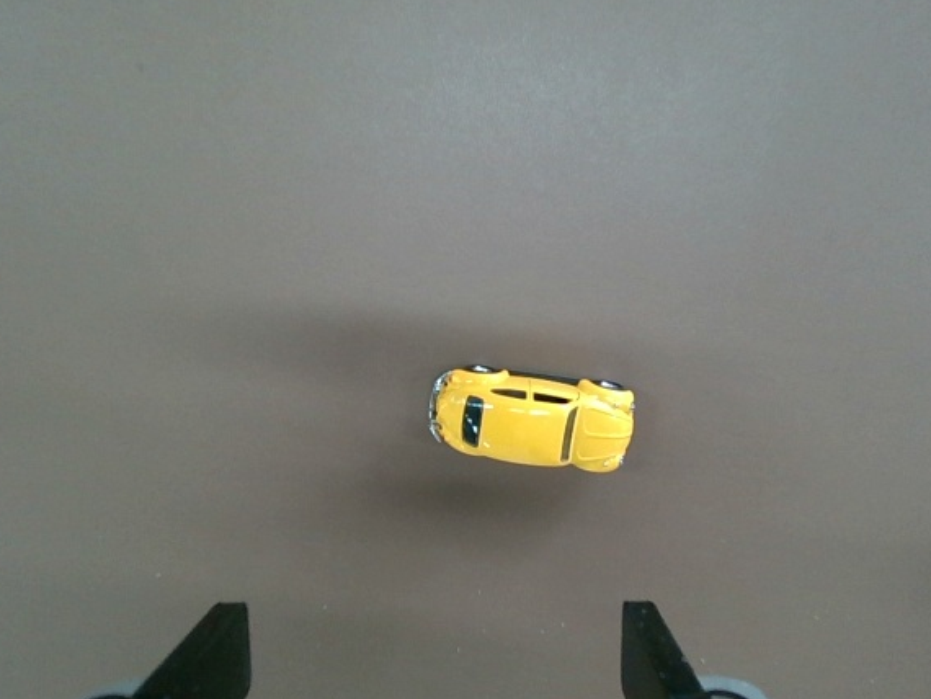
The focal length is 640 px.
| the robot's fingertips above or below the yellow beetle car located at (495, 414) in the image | below |
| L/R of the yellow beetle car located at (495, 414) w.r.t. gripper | right |
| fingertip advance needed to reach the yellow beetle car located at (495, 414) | 16 centimeters |
